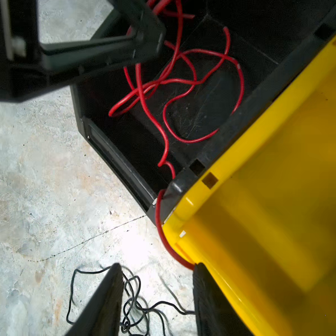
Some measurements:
Query: fingertips to the yellow bin @ [316, 145], forward component along the tool axis only? Measure in cm.
Result: Still 8.0 cm.
Query: Work out how far left or right the yellow bin @ [316, 145] is from the claw. Measure in cm.
Result: Looks like 13.1 cm to the right.
